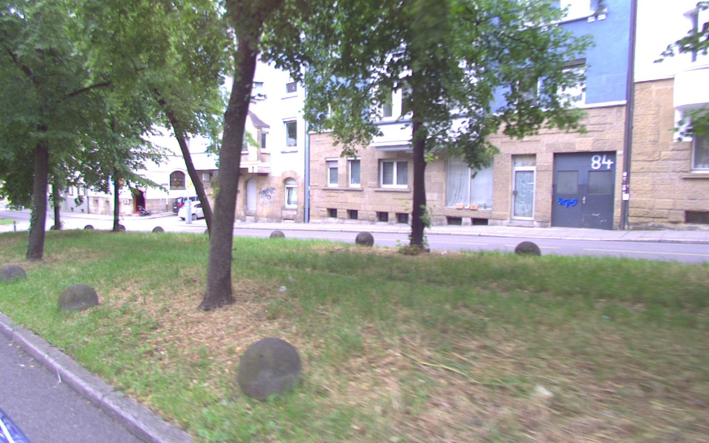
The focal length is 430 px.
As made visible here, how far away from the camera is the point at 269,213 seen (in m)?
27.7

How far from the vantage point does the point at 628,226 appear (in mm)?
15347

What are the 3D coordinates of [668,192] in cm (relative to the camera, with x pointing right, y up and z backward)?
(1038, 93, -1457)

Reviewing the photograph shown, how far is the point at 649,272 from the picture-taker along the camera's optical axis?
550 cm

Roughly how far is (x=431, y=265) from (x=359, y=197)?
16.1 metres

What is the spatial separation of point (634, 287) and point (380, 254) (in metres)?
4.66

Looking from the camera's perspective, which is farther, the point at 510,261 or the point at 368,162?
the point at 368,162

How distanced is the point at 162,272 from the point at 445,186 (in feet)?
48.2

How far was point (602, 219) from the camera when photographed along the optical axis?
1594cm

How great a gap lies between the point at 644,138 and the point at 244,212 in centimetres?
2284

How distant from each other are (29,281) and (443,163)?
52.4 feet

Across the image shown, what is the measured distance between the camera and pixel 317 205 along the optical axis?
81.8 feet

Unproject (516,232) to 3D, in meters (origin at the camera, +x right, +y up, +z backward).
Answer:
(5.91, -0.39, -15.94)

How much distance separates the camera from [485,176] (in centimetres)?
1889

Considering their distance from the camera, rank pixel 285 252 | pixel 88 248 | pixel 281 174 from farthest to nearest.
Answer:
pixel 281 174 > pixel 88 248 > pixel 285 252

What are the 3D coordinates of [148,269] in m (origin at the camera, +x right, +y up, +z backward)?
(-4.08, -0.92, -8.42)

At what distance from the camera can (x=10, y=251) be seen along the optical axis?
43.5ft

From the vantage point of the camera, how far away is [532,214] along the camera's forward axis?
17.6 m

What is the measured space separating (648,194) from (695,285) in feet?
38.7

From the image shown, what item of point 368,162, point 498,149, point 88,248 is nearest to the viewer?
point 498,149

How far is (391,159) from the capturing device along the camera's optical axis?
2167 centimetres

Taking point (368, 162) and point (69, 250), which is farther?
point (368, 162)
